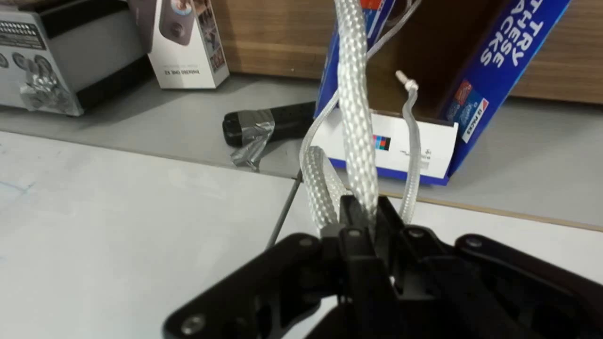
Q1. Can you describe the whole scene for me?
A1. A black gripper reaches over a pale surface, with a thick white braided rope rising up from between its jaws. Behind it, along a grey strip, are an open cardboard box, a black cylindrical object with silver tape on it, a white box with a picture on it and a grey device. A brown wood-grain panel runs along the back.

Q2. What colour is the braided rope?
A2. White

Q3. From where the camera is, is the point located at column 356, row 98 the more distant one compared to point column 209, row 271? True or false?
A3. False

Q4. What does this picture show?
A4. It shows a black gripper with a pale braided rope at its jaws, in front of some boxes and other objects on a light surface.

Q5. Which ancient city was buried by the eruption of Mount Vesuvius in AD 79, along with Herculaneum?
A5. Pompeii

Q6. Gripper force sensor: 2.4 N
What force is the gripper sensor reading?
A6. 2.4 N

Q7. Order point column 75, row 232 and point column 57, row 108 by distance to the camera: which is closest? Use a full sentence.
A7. Of the two, point column 75, row 232 and point column 57, row 108, the one nearest the camera is point column 75, row 232.

